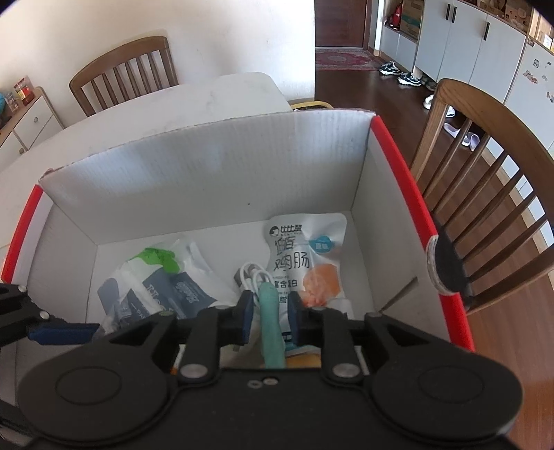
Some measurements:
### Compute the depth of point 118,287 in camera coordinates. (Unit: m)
Point 118,287 appears at a camera distance of 0.158 metres.

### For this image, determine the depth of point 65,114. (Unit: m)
The range from the camera to point 65,114 is 0.873 metres.

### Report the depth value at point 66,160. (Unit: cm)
Looking through the camera, point 66,160 is about 34.0 centimetres away.

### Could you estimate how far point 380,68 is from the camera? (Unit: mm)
Measured from the camera, point 380,68 is 1842 millimetres away.

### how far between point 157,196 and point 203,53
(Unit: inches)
Point 157,196 and point 203,53 are 39.9 inches apart.

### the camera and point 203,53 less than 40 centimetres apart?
no

